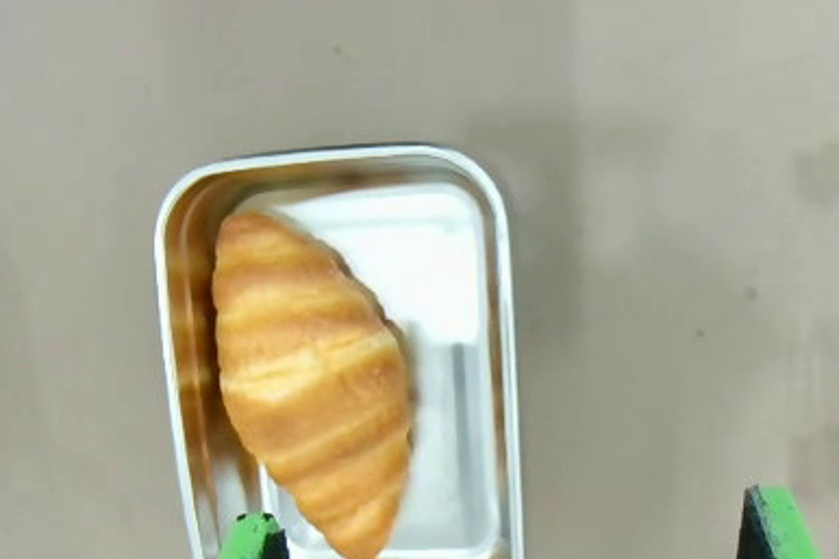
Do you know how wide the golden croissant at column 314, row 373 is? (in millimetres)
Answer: A grasp on the golden croissant at column 314, row 373 requires a jaw opening of about 70 mm.
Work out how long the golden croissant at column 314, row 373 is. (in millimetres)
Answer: The maximum extent of the golden croissant at column 314, row 373 is roughly 122 mm.
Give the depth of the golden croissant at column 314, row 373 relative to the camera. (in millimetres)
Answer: In this image, the depth of the golden croissant at column 314, row 373 is roughly 277 mm.
